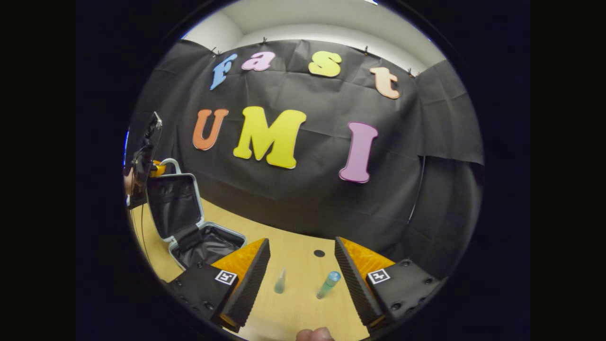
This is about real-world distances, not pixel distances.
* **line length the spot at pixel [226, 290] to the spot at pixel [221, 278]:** 0.4 inches
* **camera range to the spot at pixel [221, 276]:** 2.5 inches
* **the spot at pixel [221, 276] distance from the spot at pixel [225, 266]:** 0.8 inches
